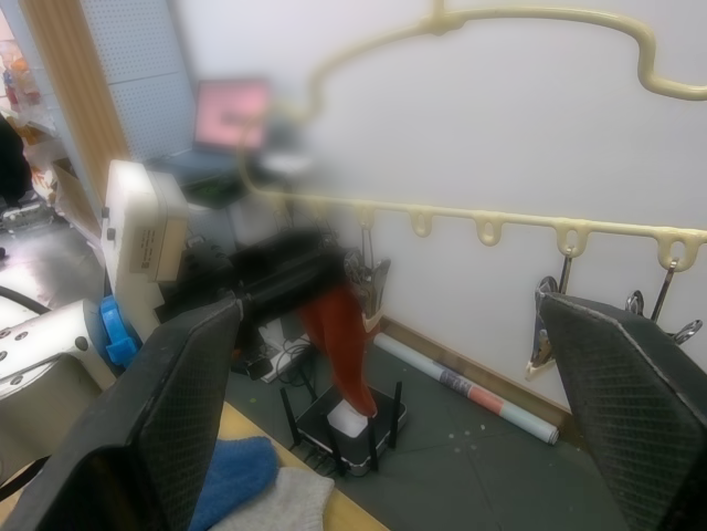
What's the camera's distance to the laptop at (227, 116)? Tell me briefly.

138.0 cm or so.

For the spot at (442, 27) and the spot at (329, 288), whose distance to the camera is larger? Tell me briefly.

The spot at (329, 288), it's more distant.

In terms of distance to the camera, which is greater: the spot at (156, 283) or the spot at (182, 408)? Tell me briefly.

The spot at (156, 283) sits farther back.

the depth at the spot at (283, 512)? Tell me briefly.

The camera is 37.7 cm from the spot at (283, 512).

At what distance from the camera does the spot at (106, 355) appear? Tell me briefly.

It's about 19.4 cm away.

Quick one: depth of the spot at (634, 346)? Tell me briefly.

7.1 cm from the camera.

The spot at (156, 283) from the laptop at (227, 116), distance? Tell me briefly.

~132.5 cm

